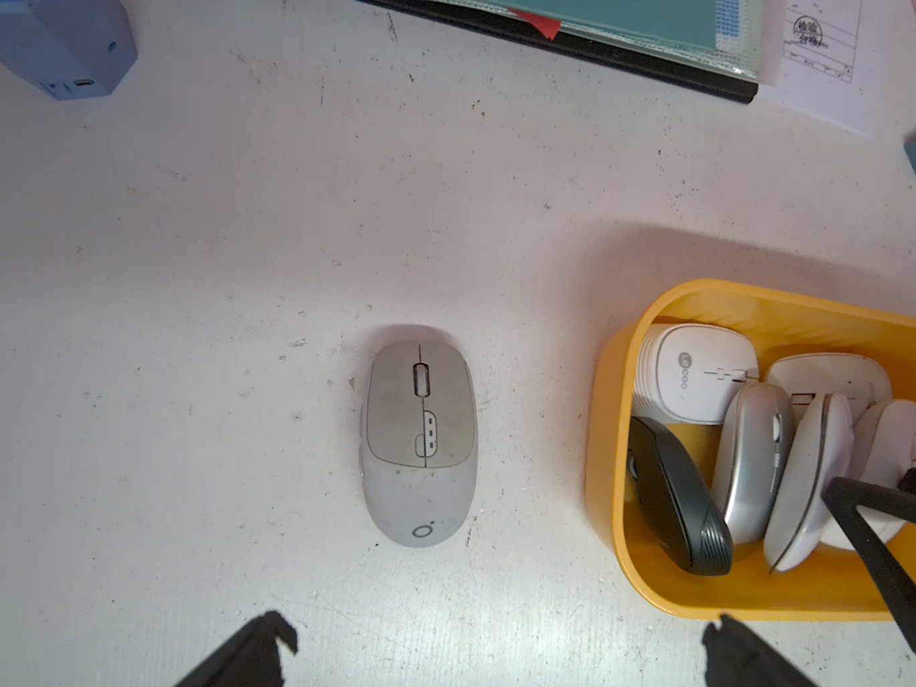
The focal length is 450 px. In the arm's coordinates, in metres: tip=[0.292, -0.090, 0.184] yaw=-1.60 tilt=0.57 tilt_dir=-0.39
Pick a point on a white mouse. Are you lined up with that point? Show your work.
White mouse: pixel (418, 412)
Spot straight below the gripper: (433, 513)
Gap right in the image ≈ -0.008 m
Gap up in the image ≈ 0.049 m
Image right, in the arm's axes = (cos(yaw), sin(yaw)) = (cos(-1.60), sin(-1.60)) = (-0.029, -1.000)
Image up, in the arm's axes = (-sin(yaw), cos(yaw)) = (1.000, -0.029)
Move = gap right × image right + gap up × image up = -0.008 × (-0.029, -1.000) + 0.049 × (1.000, -0.029) = (0.049, 0.007) m
Target = tip + move = (0.292, -0.090) + (0.049, 0.007) = (0.341, -0.083) m
Distance to move = √(0.049² + 0.007²) = 0.049 m
Lined up (within 0.02 m)? 0.049 ≥ 0.02, so no
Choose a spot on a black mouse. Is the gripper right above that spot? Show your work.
Black mouse: pixel (684, 518)
Spot straight below the gripper: (433, 513)
Gap right in the image ≈ 0.129 m
Gap up in the image ≈ -0.004 m
Image right, in the arm's axes = (cos(yaw), sin(yaw)) = (cos(-1.60), sin(-1.60)) = (-0.029, -1.000)
Image up, in the arm's axes = (-sin(yaw), cos(yaw)) = (1.000, -0.029)
Move = gap right × image right + gap up × image up = 0.129 × (-0.029, -1.000) + (-0.004) × (1.000, -0.029) = (-0.008, -0.129) m
Target = tip + move = (0.292, -0.090) + (-0.008, -0.129) = (0.284, -0.219) m
Distance to move = √((-0.008)² + (-0.129)²) = 0.129 m
Lined up (within 0.02 m)? 0.129 ≥ 0.02, so no
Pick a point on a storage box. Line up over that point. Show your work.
Storage box: pixel (786, 323)
Spot straight below the gripper: (433, 513)
Gap right in the image ≈ 0.208 m
Gap up in the image ≈ 0.098 m
Image right, in the arm's axes = (cos(yaw), sin(yaw)) = (cos(-1.60), sin(-1.60)) = (-0.029, -1.000)
Image up, in the arm's axes = (-sin(yaw), cos(yaw)) = (1.000, -0.029)
Move = gap right × image right + gap up × image up = 0.208 × (-0.029, -1.000) + 0.098 × (1.000, -0.029) = (0.092, -0.211) m
Target = tip + move = (0.292, -0.090) + (0.092, -0.211) = (0.384, -0.301) m
Distance to move = √(0.092² + (-0.211)²) = 0.230 m
Lined up before the move (within 0.02 m)? 0.230 ≥ 0.02, so no
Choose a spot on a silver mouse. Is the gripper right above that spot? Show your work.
Silver mouse: pixel (755, 445)
Spot straight below the gripper: (433, 513)
Gap right in the image ≈ 0.192 m
Gap up in the image ≈ 0.030 m
Image right, in the arm's axes = (cos(yaw), sin(yaw)) = (cos(-1.60), sin(-1.60)) = (-0.029, -1.000)
Image up, in the arm's axes = (-sin(yaw), cos(yaw)) = (1.000, -0.029)
Move = gap right × image right + gap up × image up = 0.192 × (-0.029, -1.000) + 0.030 × (1.000, -0.029) = (0.024, -0.193) m
Target = tip + move = (0.292, -0.090) + (0.024, -0.193) = (0.316, -0.283) m
Distance to move = √(0.024² + (-0.193)²) = 0.194 m
Lined up (within 0.02 m)? 0.194 ≥ 0.02, so no
